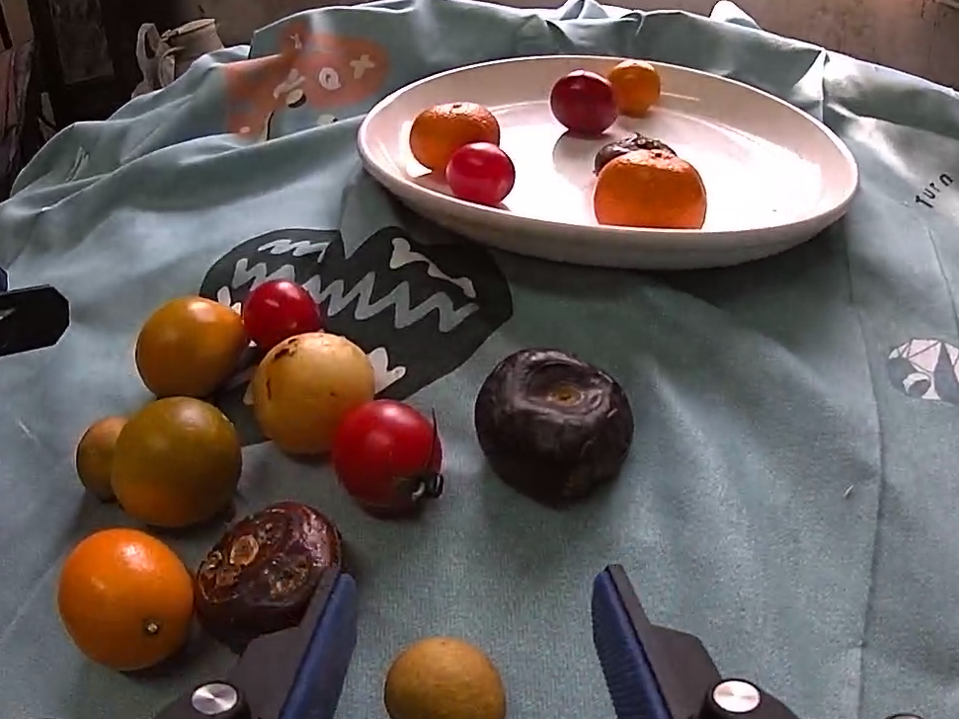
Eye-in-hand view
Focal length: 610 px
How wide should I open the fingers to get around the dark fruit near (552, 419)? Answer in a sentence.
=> The estimated width of the dark fruit near (552, 419) is 1.7 inches.
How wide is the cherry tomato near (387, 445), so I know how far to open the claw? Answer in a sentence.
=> Edge to edge, the cherry tomato near (387, 445) spans 1.2 inches.
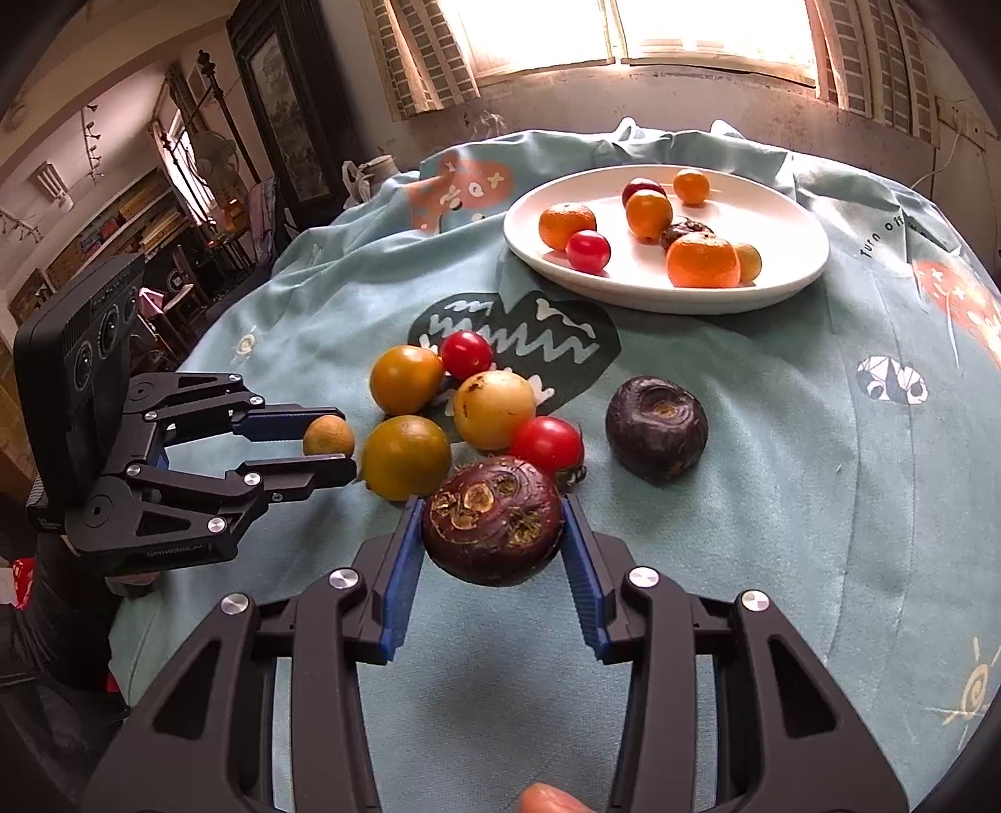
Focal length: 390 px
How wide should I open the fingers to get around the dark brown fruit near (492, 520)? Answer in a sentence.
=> The estimated width of the dark brown fruit near (492, 520) is 1.6 inches.
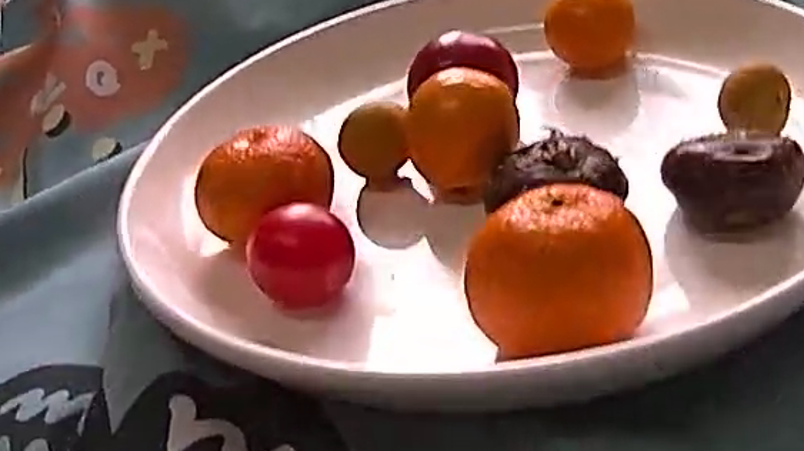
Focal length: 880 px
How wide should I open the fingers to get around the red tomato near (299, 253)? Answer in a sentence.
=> The estimated width of the red tomato near (299, 253) is 1.2 inches.
